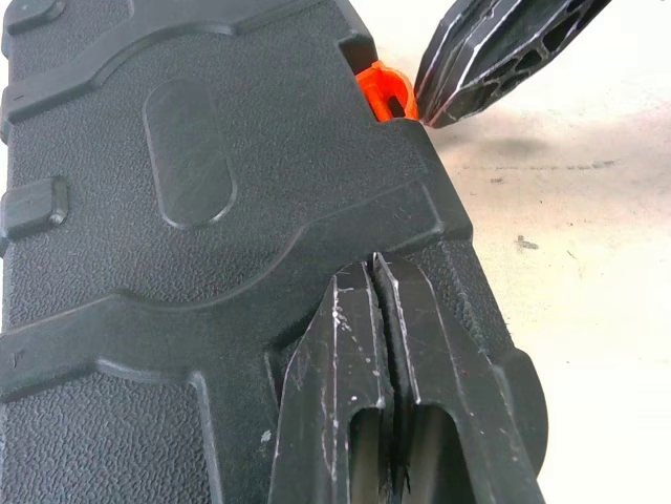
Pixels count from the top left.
How far away from the viewer does the latch near <383, 92> sit? (Unit: mm)
Answer:
132
Estimate depth: the point at <105, 485>. (Unit: mm)
Answer:
81
Camera distance of the point at <614, 228>? (Unit: mm)
Answer:
131
Work out how far the point at <232, 117> is from the camera's viewpoint. (Unit: mm)
Answer:
118
How far does the point at <200, 344> lie from the point of view of this shot? (Unit: mm)
Answer:
90
